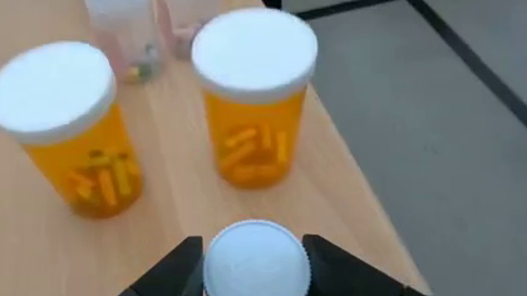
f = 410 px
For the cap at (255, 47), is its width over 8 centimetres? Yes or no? No
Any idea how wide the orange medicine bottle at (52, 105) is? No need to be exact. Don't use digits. Four centimetres
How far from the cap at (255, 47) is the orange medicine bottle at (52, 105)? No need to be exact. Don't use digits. Seven centimetres
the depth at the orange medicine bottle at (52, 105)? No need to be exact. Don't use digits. Thirteen centimetres
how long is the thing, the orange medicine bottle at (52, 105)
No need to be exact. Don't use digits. Seven centimetres
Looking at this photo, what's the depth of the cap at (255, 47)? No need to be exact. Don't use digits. Fourteen centimetres
